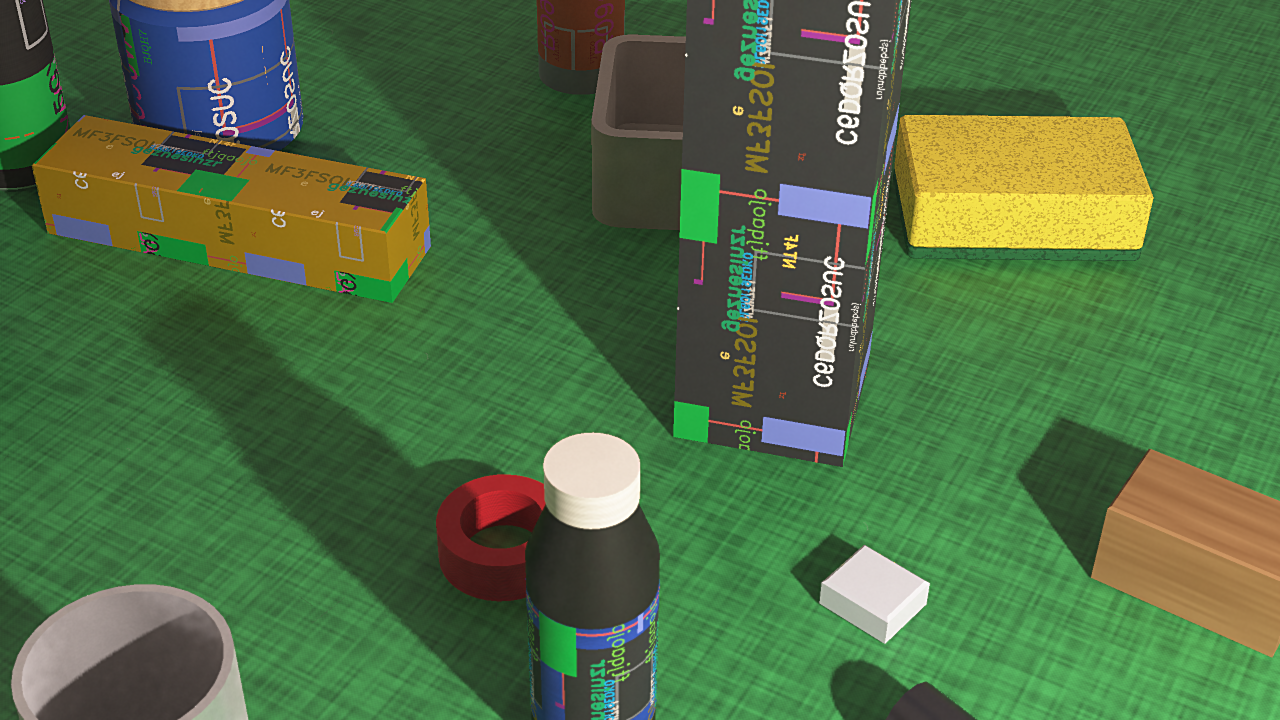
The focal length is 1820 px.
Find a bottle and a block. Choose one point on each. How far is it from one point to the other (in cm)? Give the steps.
Bottle: pixel (592, 587), depth: about 57.2 cm
Block: pixel (874, 593), depth: about 67.9 cm
Offset in the image plane: about 10.3 cm
Depth offset = 67.9 - 57.2 = 10.7 cm
Distance = sqrt(offset in the image plane^2 + depth offset^2) = sqrt(10.3^2 + 10.7^2) = 14.9 cm
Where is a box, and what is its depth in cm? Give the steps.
Pixel: (235, 207)
Edges: (33, 170), (430, 244)
Span in pixels = sqrt((430 - 33)^2 + (244 - 170)^2) = 404 px
True span: about 18.7 cm
Depth = focal length * true span / span in pixels = 1820 * 18.7 / 404 = 84.2 cm
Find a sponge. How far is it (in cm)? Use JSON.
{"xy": [1020, 188], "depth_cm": 84.8}
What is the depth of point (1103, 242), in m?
0.860
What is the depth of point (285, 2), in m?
0.894
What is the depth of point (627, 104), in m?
0.945
